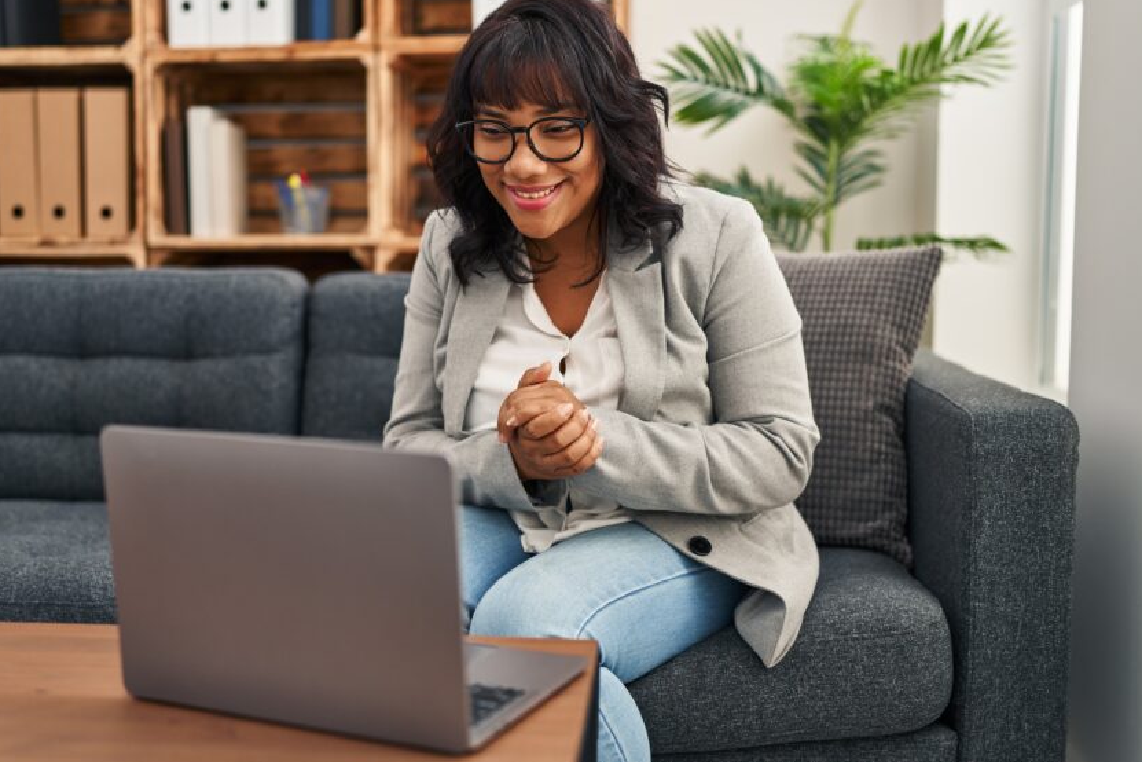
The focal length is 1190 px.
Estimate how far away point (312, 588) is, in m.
0.707
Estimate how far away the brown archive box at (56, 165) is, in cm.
279.7
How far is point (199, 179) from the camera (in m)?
2.820
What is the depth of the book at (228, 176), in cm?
283.8
